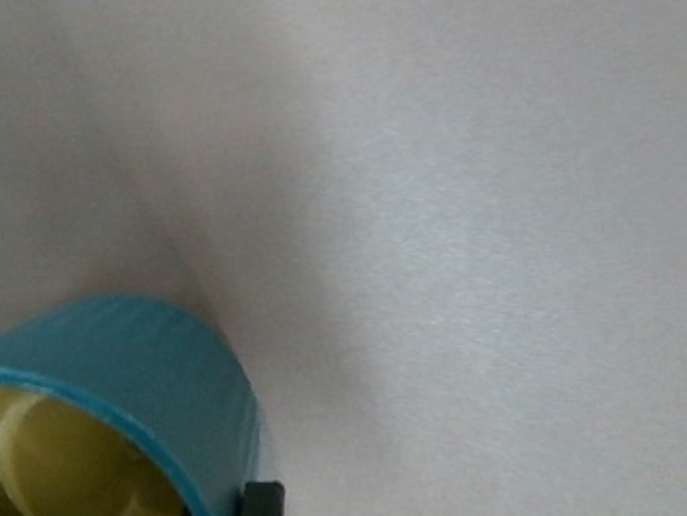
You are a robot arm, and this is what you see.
How much distance lies between the point at (641,500) and the point at (352,32), point to point (mm)?
Approx. 153 millimetres.

Could you work out the distance between the point at (407,255) and the point at (477,38) (mm)?
Approx. 61 millimetres.

I need to know if the point at (641,500) is closer than 500 millimetres to the camera. (Y/N)
Y.

How far back from the lens is the point at (352,32) (mm)?
Approx. 214 millimetres.

Measure the straight-line distance from the point at (266,394) to the point at (447,24). (Unit: mm)
Approx. 111 millimetres.

